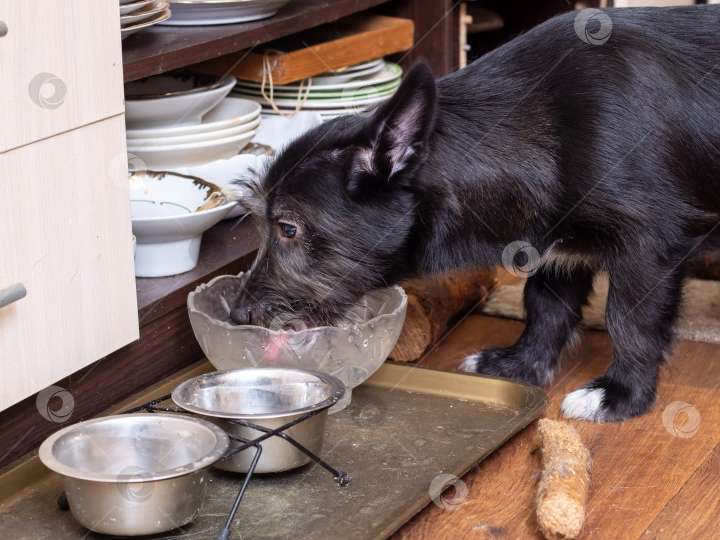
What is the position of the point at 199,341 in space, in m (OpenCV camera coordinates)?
(-0.34, 0.15, 2.12)

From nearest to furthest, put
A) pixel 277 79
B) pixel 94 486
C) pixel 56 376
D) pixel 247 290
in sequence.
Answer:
pixel 94 486, pixel 56 376, pixel 247 290, pixel 277 79

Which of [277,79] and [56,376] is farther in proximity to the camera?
[277,79]

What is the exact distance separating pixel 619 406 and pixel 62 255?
1203mm

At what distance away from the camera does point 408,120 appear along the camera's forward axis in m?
1.86

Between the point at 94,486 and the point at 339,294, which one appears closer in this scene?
the point at 94,486

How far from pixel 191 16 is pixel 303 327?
31.9 inches

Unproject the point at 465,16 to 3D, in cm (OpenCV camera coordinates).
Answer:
(32, -76, 307)

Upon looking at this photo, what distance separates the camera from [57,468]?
152 cm

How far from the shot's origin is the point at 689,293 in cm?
278

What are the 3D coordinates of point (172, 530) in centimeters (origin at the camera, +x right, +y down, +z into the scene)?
(-30, 41, 162)

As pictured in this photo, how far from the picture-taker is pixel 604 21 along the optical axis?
213cm

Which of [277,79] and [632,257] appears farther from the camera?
[277,79]

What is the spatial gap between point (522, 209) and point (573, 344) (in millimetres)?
545

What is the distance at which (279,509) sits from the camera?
1.72 meters

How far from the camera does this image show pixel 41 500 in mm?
1753

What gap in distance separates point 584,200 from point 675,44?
1.33 feet

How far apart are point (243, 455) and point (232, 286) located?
57 centimetres

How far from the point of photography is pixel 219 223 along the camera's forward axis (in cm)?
265

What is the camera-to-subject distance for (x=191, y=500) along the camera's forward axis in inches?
62.4

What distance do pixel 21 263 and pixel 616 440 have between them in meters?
1.22

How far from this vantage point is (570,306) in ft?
8.02

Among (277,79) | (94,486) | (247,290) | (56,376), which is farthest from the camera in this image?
(277,79)
